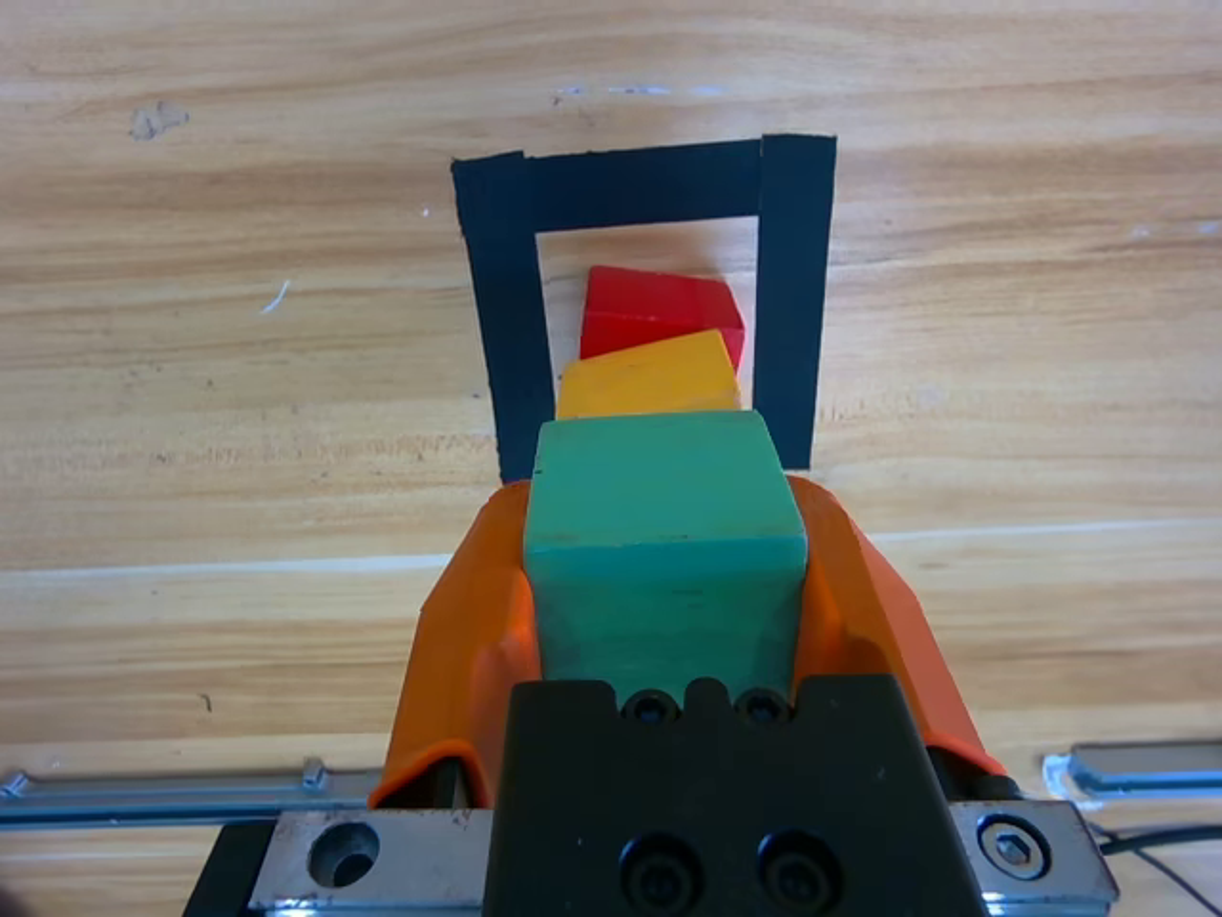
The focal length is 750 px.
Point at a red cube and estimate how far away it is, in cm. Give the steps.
Location: (634, 306)
Edge pixels: (584, 311), (741, 323)
Size in pixels = sqrt((741 - 584)**2 + (323 - 311)**2) = 157 px
Actual size ~ 4.0 cm
Distance = focal length * actual size / size in pixels = 750 * 4.0 / 157 = 19.1 cm
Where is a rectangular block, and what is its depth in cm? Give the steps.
Location: (663, 524)
Edge pixels: (525, 563), (804, 549)
Size in pixels = sqrt((804 - 525)**2 + (563 - 549)**2) = 279 px
Actual size ~ 4.0 cm
Distance = focal length * actual size / size in pixels = 750 * 4.0 / 279 = 10.8 cm
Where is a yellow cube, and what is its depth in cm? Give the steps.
Location: (676, 373)
Edge pixels: (562, 378), (731, 369)
Size in pixels = sqrt((731 - 562)**2 + (378 - 369)**2) = 169 px
Actual size ~ 3.7 cm
Distance = focal length * actual size / size in pixels = 750 * 3.7 / 169 = 16.4 cm
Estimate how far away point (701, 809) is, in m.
0.067
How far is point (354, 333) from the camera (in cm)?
22.7
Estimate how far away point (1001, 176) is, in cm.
20.1
